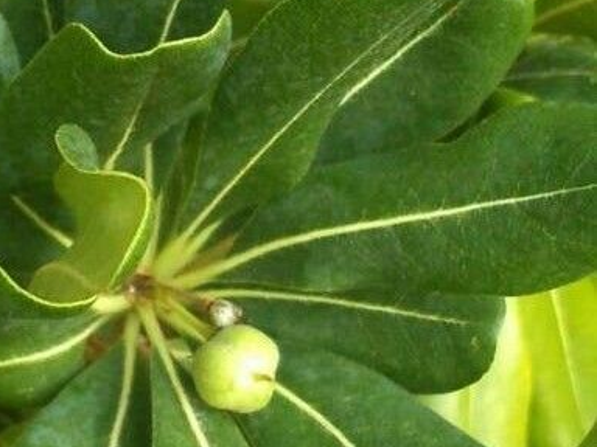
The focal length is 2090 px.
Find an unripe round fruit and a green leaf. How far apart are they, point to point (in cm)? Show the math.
Unripe round fruit: pixel (237, 370), depth ≈ 27.6 cm
Green leaf: pixel (314, 73), depth ≈ 26.6 cm
Difference in the image plane ≈ 3.9 cm
Depth difference = 27.6 − 26.6 = 1.0 cm
Straight-line distance = √(difference in the image plane² + depth difference²) = √(3.9² + 1.0²) = 4.0 cm
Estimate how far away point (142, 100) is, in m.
0.257
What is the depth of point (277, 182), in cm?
28.3
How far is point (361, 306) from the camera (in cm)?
30.0
